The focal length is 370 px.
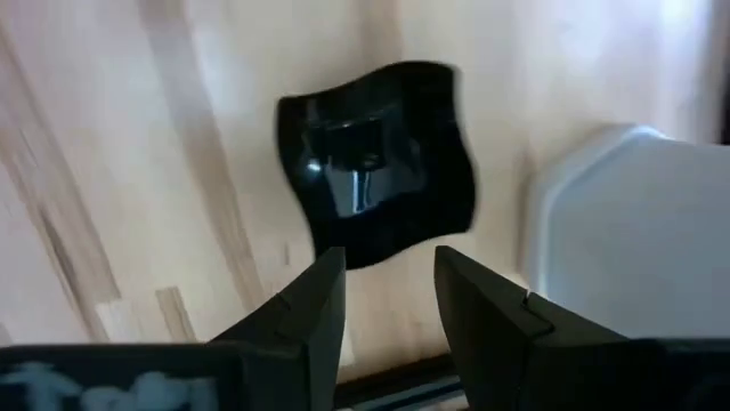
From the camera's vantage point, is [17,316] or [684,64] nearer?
[17,316]

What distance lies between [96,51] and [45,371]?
0.182 m

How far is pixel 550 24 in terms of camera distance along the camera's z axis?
0.675 feet

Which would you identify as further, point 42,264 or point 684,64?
point 684,64

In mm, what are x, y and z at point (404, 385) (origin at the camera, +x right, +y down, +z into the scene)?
(26, 117, 240)

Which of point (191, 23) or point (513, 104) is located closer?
point (191, 23)

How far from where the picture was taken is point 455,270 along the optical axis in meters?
0.096

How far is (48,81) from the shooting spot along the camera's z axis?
0.548ft

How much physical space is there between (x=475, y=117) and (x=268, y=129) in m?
0.115

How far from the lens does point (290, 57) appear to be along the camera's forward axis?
0.607 feet

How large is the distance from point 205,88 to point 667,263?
0.217 m

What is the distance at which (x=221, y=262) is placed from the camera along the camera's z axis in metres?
0.207

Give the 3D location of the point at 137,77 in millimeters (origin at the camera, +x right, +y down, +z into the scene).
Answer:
(-106, -59, 174)

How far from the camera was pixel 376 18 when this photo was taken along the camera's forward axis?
0.188m

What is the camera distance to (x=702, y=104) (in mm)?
237

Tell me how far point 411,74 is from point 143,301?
0.607 feet

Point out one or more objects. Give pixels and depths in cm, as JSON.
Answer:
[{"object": "white hexagonal pot", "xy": [623, 228], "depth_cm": 17.0}]

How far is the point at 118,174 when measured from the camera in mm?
184
